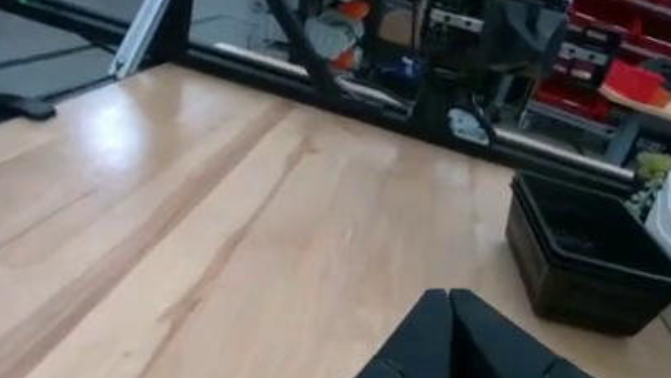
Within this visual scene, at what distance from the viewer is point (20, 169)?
16.12 inches

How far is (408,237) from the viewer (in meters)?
0.456

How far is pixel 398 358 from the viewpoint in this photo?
0.072 meters

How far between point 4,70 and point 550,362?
2.018 feet

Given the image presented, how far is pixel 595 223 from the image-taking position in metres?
0.489

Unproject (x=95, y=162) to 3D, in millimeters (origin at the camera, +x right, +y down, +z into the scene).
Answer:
(-184, -20, 444)

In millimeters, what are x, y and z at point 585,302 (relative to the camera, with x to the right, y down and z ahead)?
(181, 82, 373)

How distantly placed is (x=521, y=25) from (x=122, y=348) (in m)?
0.388

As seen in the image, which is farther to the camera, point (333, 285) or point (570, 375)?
point (333, 285)

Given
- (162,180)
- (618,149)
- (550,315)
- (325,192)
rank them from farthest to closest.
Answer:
(618,149)
(325,192)
(162,180)
(550,315)

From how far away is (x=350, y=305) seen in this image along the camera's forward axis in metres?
0.353

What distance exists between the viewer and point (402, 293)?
0.378 meters

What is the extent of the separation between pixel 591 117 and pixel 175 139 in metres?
3.451

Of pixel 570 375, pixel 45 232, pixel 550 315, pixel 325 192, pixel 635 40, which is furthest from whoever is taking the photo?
pixel 635 40

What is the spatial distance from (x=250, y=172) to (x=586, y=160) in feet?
1.669

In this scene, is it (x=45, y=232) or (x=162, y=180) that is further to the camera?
(x=162, y=180)

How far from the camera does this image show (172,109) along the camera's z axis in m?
0.584

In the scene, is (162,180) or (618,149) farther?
(618,149)

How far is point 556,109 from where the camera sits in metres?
3.463

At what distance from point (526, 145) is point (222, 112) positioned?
0.403m

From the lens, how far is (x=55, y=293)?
0.303 m

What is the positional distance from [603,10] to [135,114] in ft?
12.083

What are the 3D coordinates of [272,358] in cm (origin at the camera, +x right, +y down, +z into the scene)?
(-3.4, 9.2, 29.4)
